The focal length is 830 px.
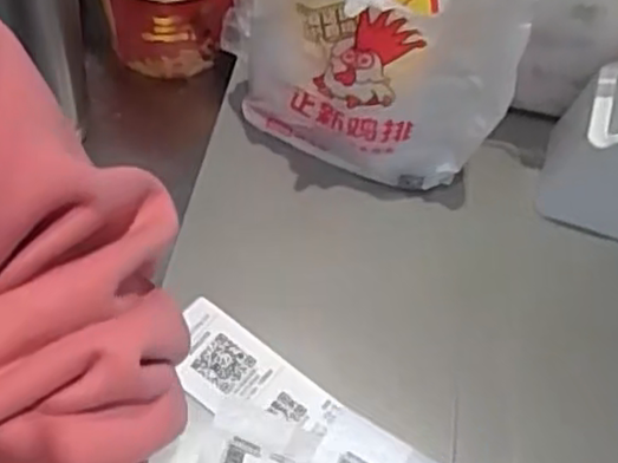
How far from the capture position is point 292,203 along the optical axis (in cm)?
57.8

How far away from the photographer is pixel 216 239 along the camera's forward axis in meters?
0.58

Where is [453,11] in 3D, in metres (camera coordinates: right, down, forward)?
(0.076, -0.119, 0.482)

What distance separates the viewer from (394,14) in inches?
19.26

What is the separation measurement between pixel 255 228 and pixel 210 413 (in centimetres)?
15.5

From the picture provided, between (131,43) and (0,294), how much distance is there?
0.46 meters

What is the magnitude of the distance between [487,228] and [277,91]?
16.9 centimetres

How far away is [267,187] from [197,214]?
5.2cm

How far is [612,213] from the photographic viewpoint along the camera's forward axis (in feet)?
1.86

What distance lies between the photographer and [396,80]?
0.53m

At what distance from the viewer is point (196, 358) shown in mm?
491

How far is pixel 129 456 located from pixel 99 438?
13mm

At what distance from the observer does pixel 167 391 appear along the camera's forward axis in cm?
26.9

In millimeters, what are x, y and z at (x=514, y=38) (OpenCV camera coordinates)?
(111, -106, 492)

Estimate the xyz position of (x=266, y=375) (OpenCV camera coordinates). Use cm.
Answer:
(-2.6, 8.7, 49.3)

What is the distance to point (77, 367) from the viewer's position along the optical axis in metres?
0.24

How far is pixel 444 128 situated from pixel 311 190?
97 millimetres

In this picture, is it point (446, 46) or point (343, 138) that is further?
point (343, 138)

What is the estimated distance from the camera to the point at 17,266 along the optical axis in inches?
9.70
